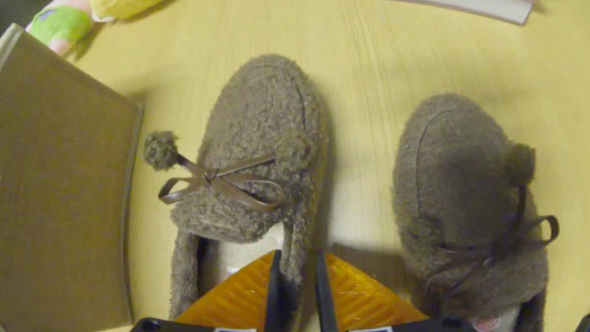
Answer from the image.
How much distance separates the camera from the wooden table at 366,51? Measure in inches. 8.7 in.
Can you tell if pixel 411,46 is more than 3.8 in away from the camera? Yes.
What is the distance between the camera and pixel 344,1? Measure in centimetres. 24.6 cm.
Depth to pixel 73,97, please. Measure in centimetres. 17.6 cm.
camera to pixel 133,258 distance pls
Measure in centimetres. 22.8 cm.
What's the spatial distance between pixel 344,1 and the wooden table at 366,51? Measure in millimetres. 90 mm.
